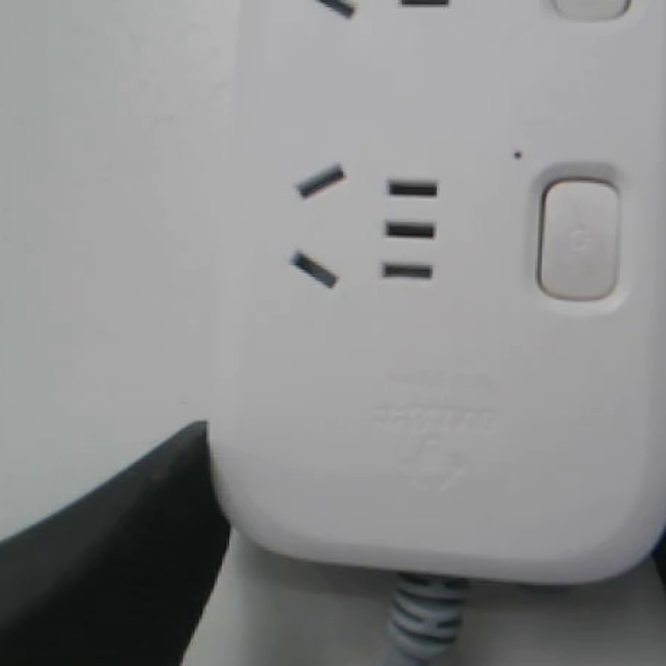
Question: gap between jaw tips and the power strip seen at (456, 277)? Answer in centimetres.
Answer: 4.0 centimetres

